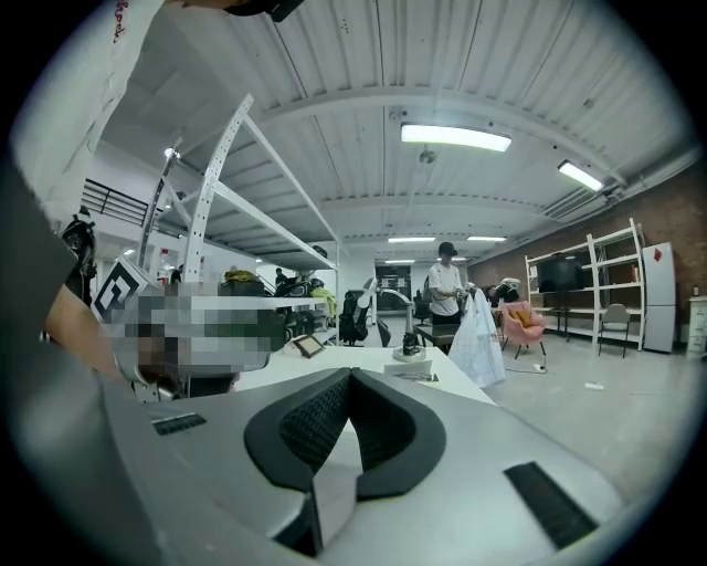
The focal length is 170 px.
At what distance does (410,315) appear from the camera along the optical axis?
69.6 cm

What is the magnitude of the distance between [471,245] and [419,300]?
2398 millimetres

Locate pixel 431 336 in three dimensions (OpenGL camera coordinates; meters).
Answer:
(0.751, -0.535, -1.475)

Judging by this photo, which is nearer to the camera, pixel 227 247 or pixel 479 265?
pixel 227 247

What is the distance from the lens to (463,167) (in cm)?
195.5

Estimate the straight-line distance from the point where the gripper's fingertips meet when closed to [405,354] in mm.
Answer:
671

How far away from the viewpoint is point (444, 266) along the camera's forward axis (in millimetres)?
1951

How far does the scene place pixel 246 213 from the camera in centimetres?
67.1

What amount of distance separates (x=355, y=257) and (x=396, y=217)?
70.44 inches

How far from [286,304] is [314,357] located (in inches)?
16.14

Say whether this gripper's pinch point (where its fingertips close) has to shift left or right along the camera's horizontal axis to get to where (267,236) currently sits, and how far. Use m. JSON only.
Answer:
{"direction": "left", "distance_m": 0.569}

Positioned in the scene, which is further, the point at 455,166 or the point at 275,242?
the point at 455,166

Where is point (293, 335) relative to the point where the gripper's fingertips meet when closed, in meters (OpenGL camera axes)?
(-0.495, -0.403, -1.206)

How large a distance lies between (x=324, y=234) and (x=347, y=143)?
4.047ft

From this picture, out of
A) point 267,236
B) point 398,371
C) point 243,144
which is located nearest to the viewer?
point 398,371

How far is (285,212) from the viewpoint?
1513 millimetres

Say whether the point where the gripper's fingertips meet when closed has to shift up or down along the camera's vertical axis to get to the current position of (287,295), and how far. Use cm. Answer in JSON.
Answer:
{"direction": "down", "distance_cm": 8.9}

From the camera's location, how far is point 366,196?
9.602ft

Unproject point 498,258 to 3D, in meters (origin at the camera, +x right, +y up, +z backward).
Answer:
(4.431, 0.699, -4.106)

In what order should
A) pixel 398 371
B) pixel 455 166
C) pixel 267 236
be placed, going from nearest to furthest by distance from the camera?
pixel 398 371 → pixel 267 236 → pixel 455 166

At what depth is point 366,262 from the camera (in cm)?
497.6

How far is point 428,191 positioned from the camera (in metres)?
2.701

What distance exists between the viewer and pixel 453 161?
188.7 cm

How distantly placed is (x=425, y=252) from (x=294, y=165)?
14.101 feet

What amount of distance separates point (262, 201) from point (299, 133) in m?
1.113

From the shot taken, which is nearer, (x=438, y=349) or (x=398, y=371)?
(x=398, y=371)

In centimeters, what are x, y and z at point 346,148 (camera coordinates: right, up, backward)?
(-9.1, 173.1, -184.1)
